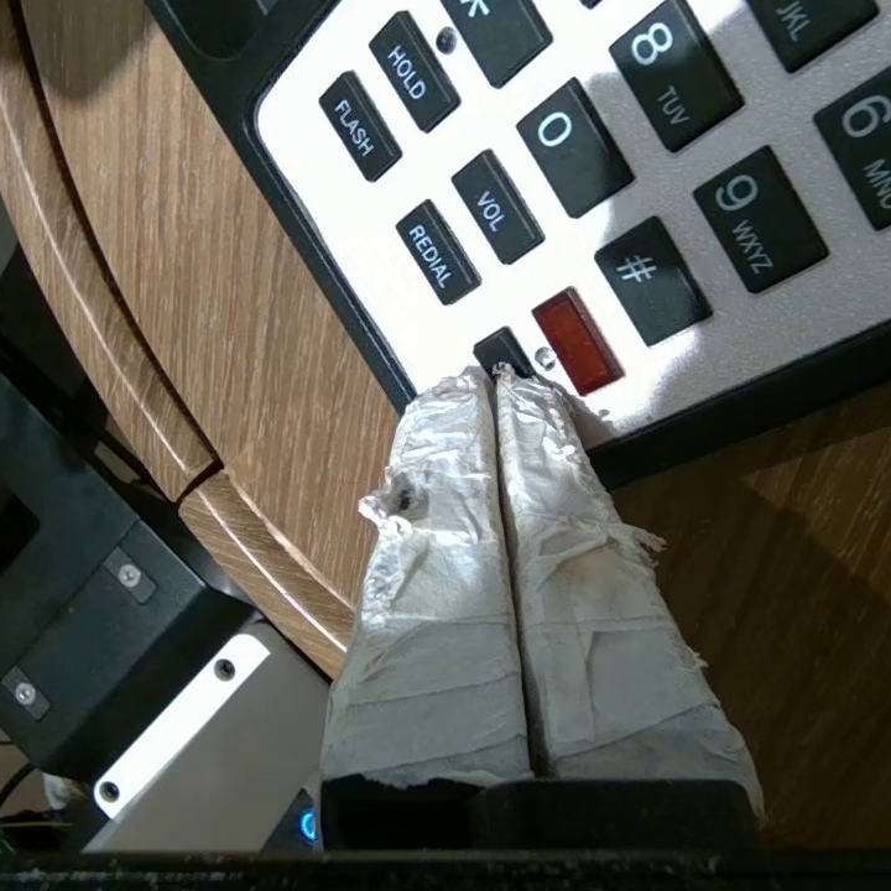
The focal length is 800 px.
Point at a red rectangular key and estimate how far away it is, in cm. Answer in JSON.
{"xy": [576, 342], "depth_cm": 11.5}
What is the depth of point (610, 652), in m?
0.081
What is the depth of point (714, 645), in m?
0.162
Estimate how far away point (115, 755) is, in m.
0.416
